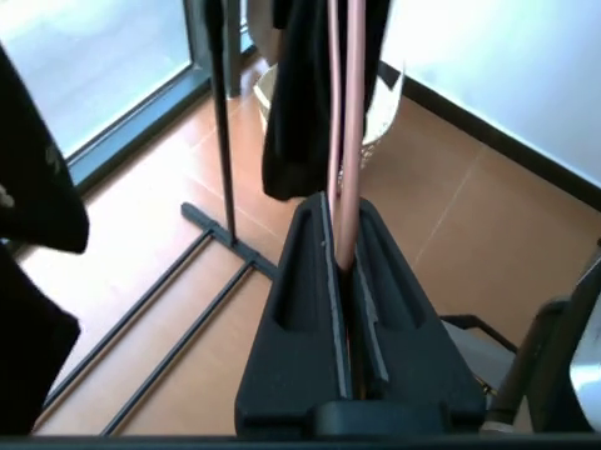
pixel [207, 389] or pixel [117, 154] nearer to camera pixel [207, 389]
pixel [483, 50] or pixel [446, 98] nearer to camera pixel [483, 50]
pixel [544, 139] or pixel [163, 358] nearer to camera pixel [163, 358]
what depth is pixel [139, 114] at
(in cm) 137 cm
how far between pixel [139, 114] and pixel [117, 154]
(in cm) 17 cm
